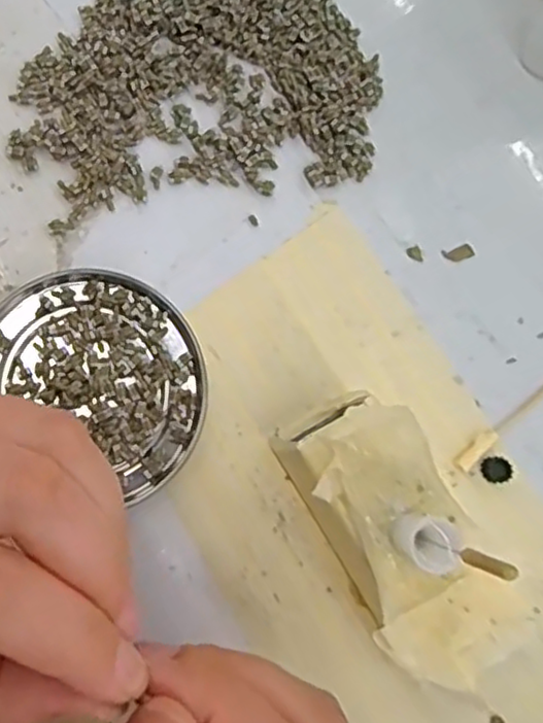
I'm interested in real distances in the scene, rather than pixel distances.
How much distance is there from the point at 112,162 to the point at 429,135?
0.12 meters

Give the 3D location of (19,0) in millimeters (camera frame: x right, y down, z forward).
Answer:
(-100, -145, 251)

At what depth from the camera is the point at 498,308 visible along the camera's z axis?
0.916ft

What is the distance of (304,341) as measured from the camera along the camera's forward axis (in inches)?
10.21

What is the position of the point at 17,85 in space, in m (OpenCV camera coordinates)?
(-0.097, -0.106, 0.245)

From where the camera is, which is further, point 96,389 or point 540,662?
point 540,662

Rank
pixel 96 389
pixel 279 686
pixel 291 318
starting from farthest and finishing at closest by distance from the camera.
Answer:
1. pixel 291 318
2. pixel 96 389
3. pixel 279 686

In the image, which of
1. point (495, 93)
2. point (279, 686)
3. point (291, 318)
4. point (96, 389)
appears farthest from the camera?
point (495, 93)

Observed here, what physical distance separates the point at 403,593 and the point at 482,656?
26 millimetres

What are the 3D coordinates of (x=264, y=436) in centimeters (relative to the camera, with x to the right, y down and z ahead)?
(-0.5, 2.4, 25.2)

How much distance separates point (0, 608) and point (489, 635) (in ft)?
0.48

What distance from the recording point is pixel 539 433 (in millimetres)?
277

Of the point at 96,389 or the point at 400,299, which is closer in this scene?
the point at 96,389

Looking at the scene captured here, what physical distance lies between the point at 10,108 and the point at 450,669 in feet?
0.76

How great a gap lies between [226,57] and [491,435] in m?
0.17

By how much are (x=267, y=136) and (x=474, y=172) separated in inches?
3.25

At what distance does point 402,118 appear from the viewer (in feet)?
0.92

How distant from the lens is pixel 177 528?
0.24 meters

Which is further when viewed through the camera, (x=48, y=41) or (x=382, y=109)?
(x=382, y=109)

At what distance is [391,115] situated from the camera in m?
0.28

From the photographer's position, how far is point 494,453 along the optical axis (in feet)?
0.88

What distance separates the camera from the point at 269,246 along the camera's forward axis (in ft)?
0.86

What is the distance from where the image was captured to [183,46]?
0.848 ft
